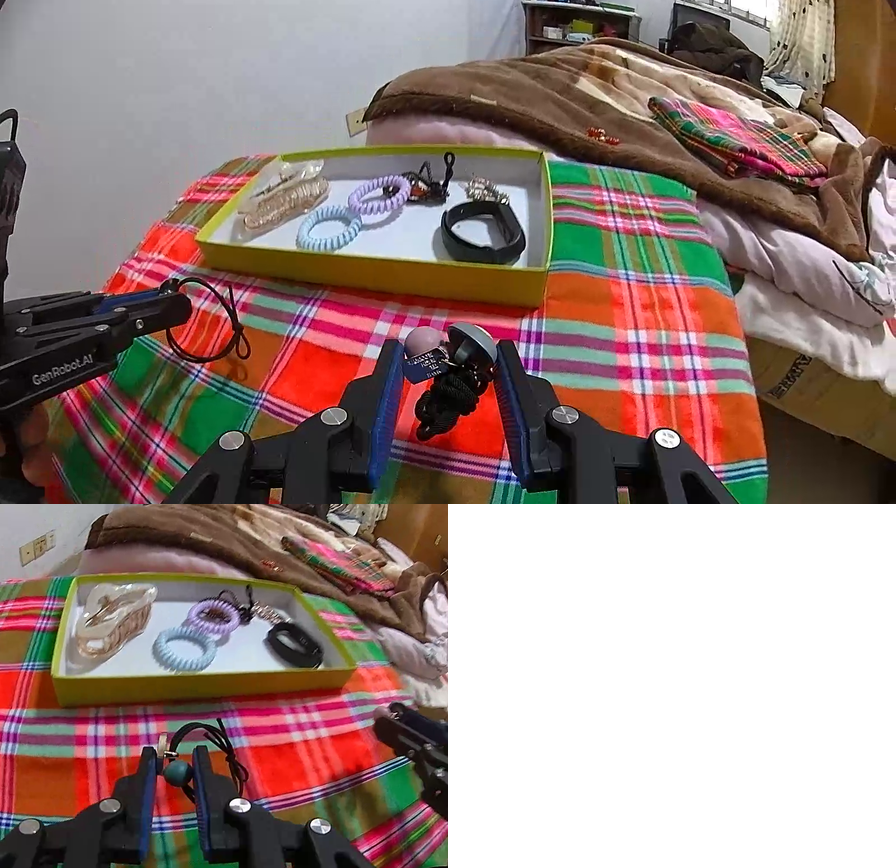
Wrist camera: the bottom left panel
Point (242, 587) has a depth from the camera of 12 inches.
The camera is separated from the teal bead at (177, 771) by 4 inches.
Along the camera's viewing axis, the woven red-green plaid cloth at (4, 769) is 5 inches out.
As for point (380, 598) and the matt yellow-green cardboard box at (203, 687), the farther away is point (380, 598).
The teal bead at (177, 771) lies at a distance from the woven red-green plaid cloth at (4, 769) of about 5 inches.
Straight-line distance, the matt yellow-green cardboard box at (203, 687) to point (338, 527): 99 inches.
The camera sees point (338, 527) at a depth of 77 inches.
